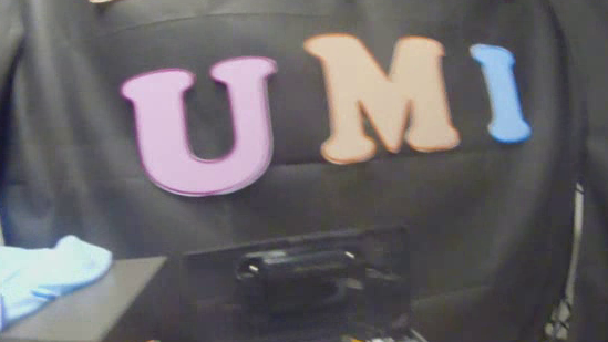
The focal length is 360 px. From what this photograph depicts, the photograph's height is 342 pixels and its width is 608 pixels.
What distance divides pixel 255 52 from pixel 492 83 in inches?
25.08

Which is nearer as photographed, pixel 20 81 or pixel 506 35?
pixel 20 81

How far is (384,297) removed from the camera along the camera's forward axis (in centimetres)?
57.8

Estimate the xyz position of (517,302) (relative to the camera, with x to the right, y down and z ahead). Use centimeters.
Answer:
(65.8, 42.4, 88.4)

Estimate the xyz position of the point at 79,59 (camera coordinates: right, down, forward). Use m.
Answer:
(-0.513, -0.319, 0.699)

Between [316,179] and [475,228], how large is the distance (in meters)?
0.448

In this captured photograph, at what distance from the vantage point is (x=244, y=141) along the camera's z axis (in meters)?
0.750

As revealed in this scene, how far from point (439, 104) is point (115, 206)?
0.801 meters

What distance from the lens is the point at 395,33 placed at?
0.833 m

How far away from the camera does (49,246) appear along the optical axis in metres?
0.652

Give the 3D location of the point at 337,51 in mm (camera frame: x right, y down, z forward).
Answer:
(82, -316, 796)

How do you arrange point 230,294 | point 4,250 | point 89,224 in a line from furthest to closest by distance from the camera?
point 89,224, point 230,294, point 4,250

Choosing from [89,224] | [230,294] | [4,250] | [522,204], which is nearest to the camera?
[4,250]

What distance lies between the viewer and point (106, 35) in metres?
0.708

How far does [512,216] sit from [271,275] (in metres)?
0.718

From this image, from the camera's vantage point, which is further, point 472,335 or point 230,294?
point 472,335

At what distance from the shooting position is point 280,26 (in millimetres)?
778

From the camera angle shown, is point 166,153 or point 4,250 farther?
point 166,153

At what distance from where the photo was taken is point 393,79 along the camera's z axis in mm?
822

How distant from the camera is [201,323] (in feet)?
1.727

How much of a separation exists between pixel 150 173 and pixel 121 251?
0.693 feet

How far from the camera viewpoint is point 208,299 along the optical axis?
0.528 metres

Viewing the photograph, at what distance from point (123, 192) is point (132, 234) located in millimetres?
108
